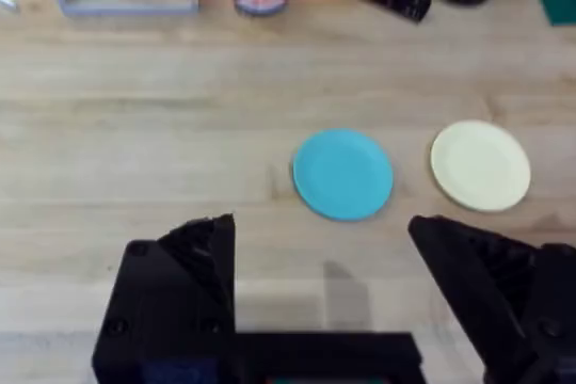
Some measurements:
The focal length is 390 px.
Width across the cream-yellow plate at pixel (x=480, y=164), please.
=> Something like 11.7 cm.
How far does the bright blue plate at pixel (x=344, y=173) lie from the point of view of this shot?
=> 45.0 cm from the camera.
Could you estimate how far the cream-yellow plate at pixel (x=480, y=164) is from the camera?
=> Around 45.8 cm.
